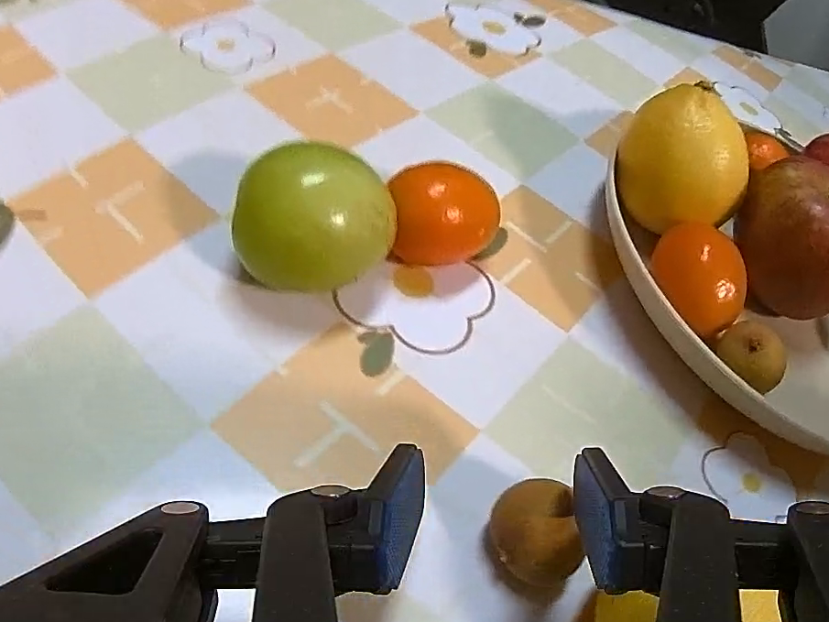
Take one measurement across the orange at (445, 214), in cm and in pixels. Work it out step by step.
Real size ~ 3.4 cm
Edge pixels: (443, 161), (447, 266)
Apparent size = sqrt((447 - 443)**2 + (266 - 161)**2) = 105 px
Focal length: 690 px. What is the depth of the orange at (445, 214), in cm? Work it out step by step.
Depth = focal length * real size / apparent size = 690 * 3.4 / 105 = 22.3 cm
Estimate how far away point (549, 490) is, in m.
0.17
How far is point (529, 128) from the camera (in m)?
0.31
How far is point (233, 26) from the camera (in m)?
0.28
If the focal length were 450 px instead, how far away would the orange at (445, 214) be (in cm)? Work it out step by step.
Depth = focal length * real size / apparent size = 450 * 3.4 / 105 = 14.6 cm
